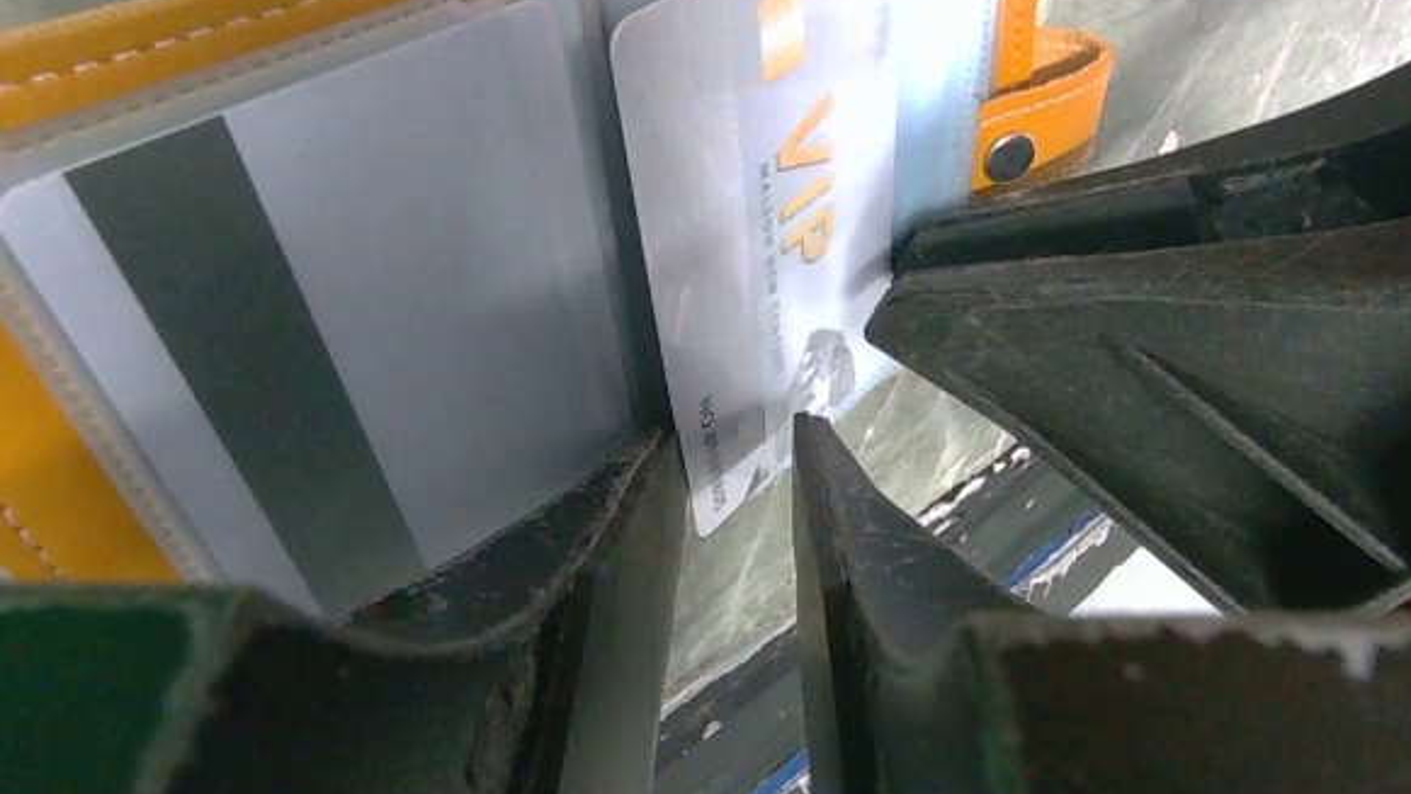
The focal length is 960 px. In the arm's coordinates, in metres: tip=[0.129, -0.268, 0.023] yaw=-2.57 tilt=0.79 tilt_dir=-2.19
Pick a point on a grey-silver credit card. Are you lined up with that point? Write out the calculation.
Grey-silver credit card: pixel (754, 76)
Going straight down, the gripper lands at: (761, 423)
Gap right in the image ≈ -0.001 m
Gap up in the image ≈ 0.058 m
Image right, in the arm's axes = (cos(yaw), sin(yaw)) = (cos(-2.57), sin(-2.57)) = (-0.841, -0.541)
Image up, in the arm's axes = (-sin(yaw), cos(yaw)) = (0.541, -0.841)
Move = gap right × image right + gap up × image up = -0.001 × (-0.841, -0.541) + 0.058 × (0.541, -0.841) = (0.032, -0.048) m
New position = tip + move = (0.129, -0.268) + (0.032, -0.048) = (0.161, -0.316) m
Length of the move = √(0.032² + (-0.048)²) = 0.058 m
Lined up (within 0.02 m)? 0.058 ≥ 0.02, so no
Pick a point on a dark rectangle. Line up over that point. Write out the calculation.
Dark rectangle: pixel (176, 210)
Going straight down, the gripper lands at: (761, 423)
Gap right in the image ≈ -0.065 m
Gap up in the image ≈ 0.061 m
Image right, in the arm's axes = (cos(yaw), sin(yaw)) = (cos(-2.57), sin(-2.57)) = (-0.841, -0.541)
Image up, in the arm's axes = (-sin(yaw), cos(yaw)) = (0.541, -0.841)
Move = gap right × image right + gap up × image up = -0.065 × (-0.841, -0.541) + 0.061 × (0.541, -0.841) = (0.088, -0.016) m
New position = tip + move = (0.129, -0.268) + (0.088, -0.016) = (0.217, -0.284) m
Length of the move = √(0.088² + (-0.016)²) = 0.089 m
Lined up before the move (within 0.02 m)? 0.089 ≥ 0.02, so no
